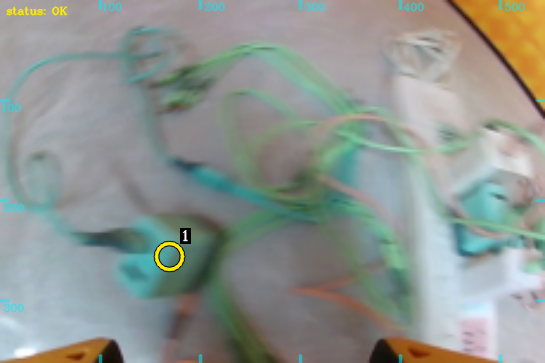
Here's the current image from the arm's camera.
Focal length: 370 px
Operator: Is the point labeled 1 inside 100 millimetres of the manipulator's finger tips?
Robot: yes
